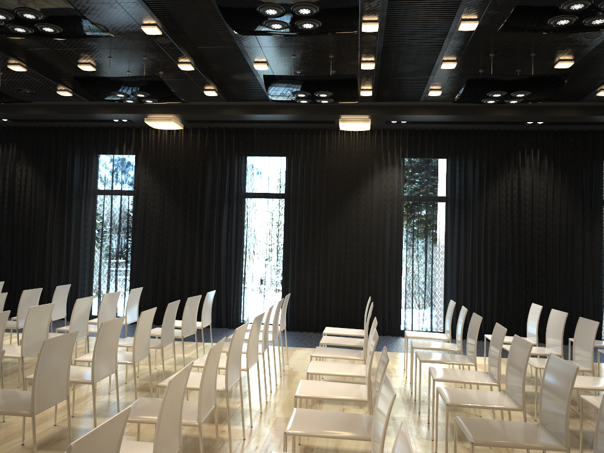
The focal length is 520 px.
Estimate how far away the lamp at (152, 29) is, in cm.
543.2
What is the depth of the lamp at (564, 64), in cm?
604.5
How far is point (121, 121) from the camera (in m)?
8.978
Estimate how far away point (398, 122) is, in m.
8.476
